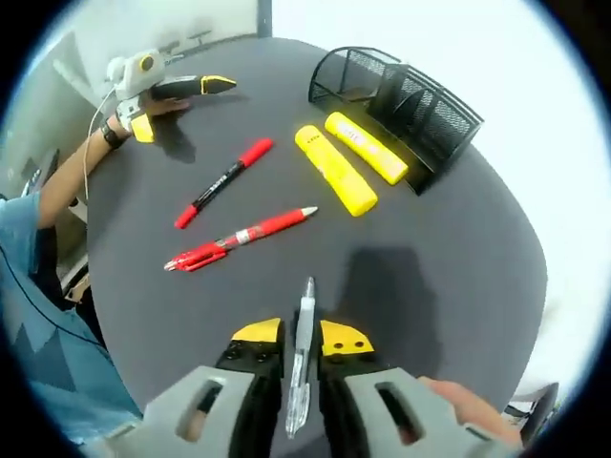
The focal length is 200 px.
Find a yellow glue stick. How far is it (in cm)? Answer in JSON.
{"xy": [348, 185], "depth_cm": 17.3}
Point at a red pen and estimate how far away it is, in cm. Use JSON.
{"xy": [189, 261], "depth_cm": 14.8}
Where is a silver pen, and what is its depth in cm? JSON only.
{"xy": [302, 386], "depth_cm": 12.0}
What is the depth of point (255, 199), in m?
0.187
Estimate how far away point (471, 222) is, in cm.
20.3
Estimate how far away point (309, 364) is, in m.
0.129
